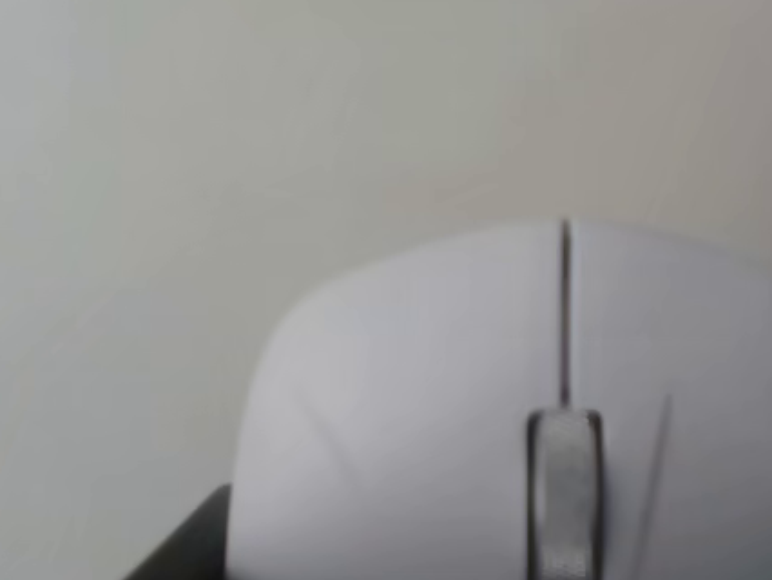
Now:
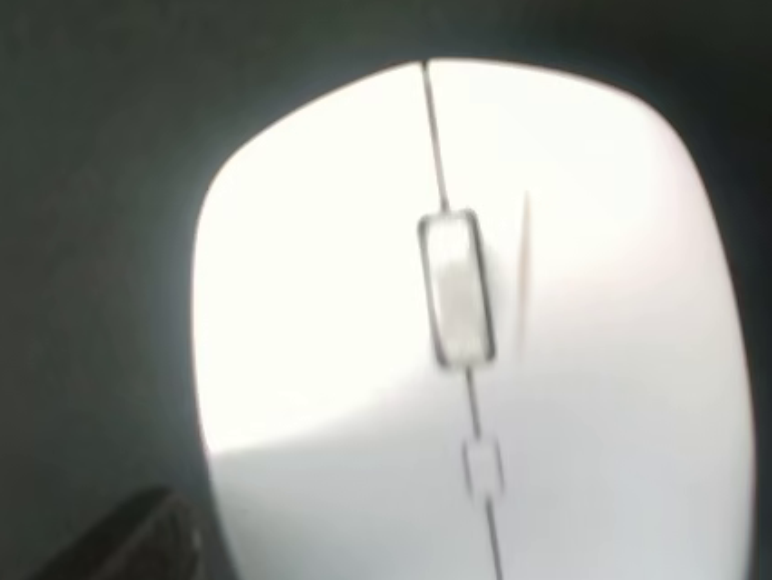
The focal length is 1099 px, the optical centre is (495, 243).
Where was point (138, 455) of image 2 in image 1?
out of view
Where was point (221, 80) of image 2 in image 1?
out of view
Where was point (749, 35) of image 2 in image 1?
out of view
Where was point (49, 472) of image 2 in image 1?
out of view
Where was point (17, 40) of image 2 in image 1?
out of view
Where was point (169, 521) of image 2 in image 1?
on the gripper
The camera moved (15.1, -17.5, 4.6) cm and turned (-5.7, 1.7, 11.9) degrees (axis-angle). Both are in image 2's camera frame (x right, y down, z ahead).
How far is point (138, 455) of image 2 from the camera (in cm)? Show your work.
In image 1: out of view, so can't triangulate
Depth: about 14.7 cm
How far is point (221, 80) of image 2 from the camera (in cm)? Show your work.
In image 1: out of view, so can't triangulate
Depth: about 13.3 cm
